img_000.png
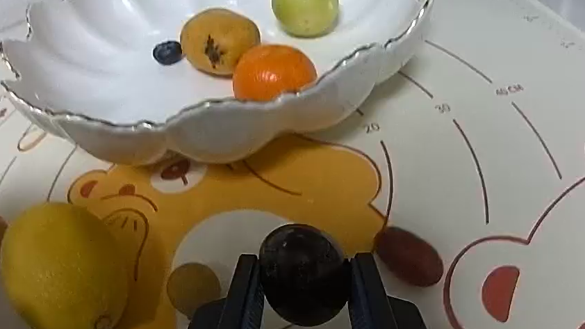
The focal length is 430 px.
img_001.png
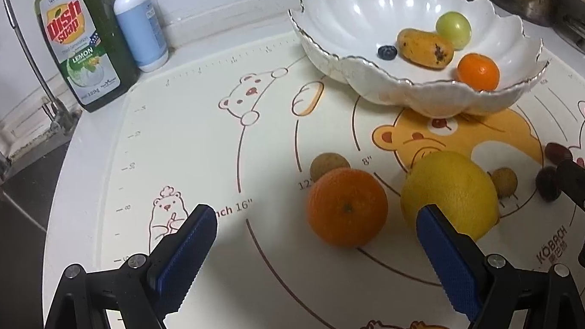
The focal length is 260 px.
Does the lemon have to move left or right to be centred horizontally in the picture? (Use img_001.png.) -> left
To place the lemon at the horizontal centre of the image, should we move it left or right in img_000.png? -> right
